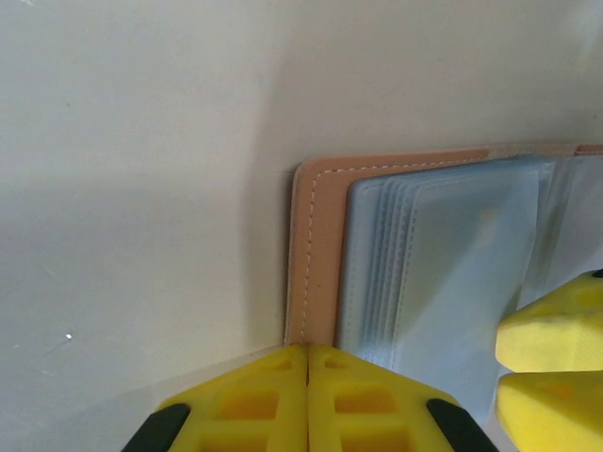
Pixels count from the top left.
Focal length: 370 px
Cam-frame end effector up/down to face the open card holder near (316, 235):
up
